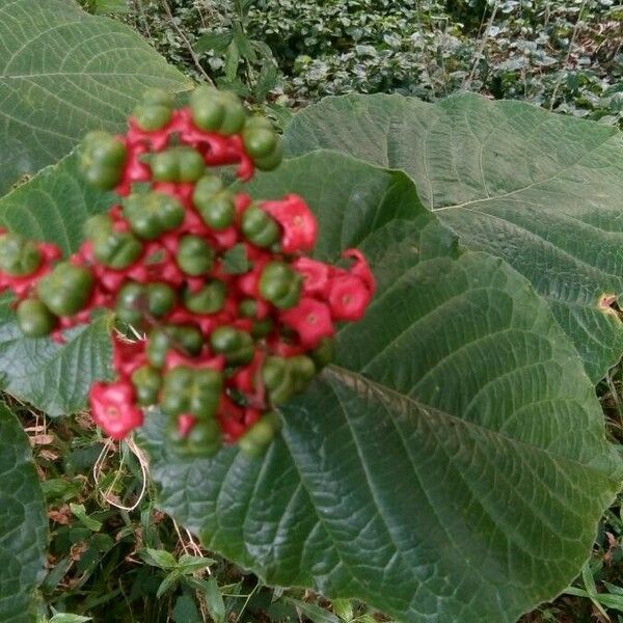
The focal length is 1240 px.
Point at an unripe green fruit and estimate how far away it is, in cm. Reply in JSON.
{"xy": [153, 213], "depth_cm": 22.5}
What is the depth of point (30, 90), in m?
0.325
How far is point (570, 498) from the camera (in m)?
0.288
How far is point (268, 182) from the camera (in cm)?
28.1
